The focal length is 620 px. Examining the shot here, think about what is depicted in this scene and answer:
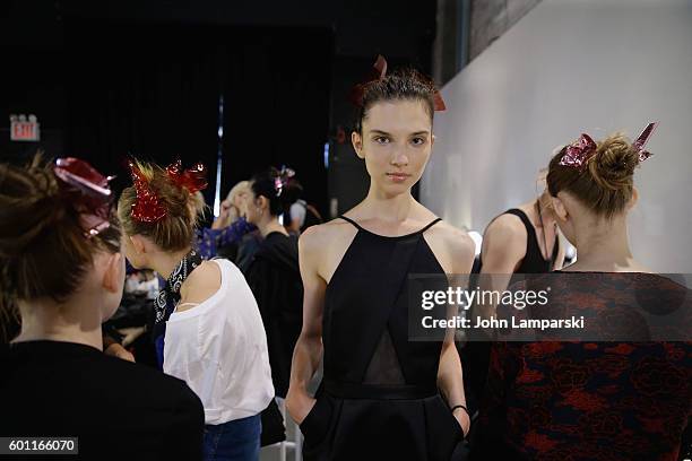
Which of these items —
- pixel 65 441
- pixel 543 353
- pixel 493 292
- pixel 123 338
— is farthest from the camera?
pixel 123 338

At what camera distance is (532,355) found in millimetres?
1302

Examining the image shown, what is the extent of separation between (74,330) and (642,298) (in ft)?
3.60

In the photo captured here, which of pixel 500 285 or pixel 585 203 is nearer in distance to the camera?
pixel 585 203

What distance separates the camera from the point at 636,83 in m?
2.09

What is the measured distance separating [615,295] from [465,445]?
50cm

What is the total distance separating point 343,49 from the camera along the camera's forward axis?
18.8 feet

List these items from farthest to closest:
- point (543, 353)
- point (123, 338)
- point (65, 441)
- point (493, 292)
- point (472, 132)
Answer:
point (472, 132), point (123, 338), point (493, 292), point (543, 353), point (65, 441)

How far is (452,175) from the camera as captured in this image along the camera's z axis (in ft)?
13.7

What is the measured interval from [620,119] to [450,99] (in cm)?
279

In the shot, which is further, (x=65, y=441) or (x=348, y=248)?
(x=348, y=248)

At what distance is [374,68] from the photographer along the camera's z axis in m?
1.48

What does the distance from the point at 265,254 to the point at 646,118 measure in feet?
5.11

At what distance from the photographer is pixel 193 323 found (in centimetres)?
150

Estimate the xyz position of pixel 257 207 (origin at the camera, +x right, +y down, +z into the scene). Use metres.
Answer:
(-0.40, -0.10, 2.79)

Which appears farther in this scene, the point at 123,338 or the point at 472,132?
the point at 472,132

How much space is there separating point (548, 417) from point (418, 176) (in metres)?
0.59

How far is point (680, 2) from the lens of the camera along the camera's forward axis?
190 centimetres

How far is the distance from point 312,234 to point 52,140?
20.4 ft

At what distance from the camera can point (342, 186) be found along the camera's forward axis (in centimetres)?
244

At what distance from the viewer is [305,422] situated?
143cm

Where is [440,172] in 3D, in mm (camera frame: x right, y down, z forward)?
(609, -375, 4016)

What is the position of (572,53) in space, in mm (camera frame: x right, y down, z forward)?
(979, -764, 2689)
